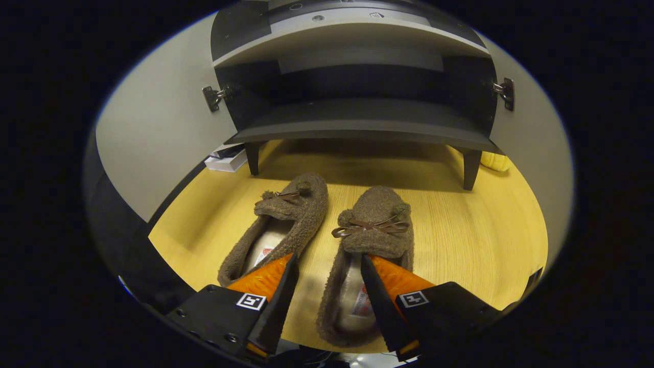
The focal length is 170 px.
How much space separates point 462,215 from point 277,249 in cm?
27.5

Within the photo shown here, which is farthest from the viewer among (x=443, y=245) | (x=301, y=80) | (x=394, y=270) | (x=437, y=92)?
(x=301, y=80)

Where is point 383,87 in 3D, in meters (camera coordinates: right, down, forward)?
(0.162, -0.327, 0.363)

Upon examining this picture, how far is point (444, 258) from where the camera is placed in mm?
156

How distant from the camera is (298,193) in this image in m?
0.178

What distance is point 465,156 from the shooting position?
0.204 meters

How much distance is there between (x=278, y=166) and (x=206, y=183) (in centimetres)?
23.2

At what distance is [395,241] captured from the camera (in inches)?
5.03

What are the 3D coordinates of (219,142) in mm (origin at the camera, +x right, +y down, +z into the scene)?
(-190, -91, 232)

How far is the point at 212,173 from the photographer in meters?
0.404

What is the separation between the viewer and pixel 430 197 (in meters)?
0.237

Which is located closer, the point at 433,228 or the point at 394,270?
the point at 394,270

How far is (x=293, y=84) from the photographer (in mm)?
415

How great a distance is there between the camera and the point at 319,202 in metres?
0.205

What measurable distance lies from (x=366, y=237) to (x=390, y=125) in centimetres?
16.3

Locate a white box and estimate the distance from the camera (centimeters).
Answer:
[225,161], 37.0 centimeters

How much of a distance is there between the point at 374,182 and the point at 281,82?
453mm

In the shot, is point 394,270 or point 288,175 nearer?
point 394,270
